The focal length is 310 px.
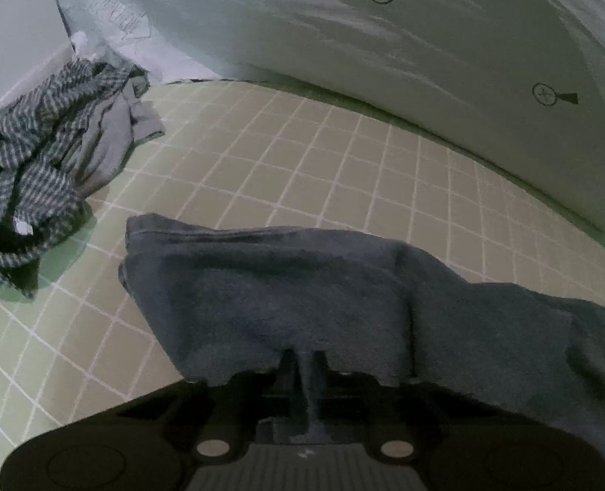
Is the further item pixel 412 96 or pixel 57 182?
pixel 412 96

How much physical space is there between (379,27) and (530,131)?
18.3 centimetres

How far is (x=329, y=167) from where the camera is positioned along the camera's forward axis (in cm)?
28.6

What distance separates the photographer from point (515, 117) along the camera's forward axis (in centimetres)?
23.9

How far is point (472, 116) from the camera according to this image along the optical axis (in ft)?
0.888

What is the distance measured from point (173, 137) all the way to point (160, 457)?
0.322 meters

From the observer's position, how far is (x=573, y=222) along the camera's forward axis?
28.9cm

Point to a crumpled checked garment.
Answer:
(42, 156)

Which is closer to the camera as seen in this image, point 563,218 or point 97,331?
point 97,331

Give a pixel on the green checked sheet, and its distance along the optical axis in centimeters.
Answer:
[288,148], 29.9 centimeters

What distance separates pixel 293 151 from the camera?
0.296 m

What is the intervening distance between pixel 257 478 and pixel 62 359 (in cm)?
20.9

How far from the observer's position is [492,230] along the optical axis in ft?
0.856

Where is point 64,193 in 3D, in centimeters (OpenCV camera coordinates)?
(-20.8, -5.3, 21.1)

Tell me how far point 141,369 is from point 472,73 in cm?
36.7

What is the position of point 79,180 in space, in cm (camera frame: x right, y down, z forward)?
(-22.1, -7.2, 24.7)

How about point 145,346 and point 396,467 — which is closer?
point 396,467

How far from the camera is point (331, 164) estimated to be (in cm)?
28.9

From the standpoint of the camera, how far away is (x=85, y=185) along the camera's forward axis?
0.250m
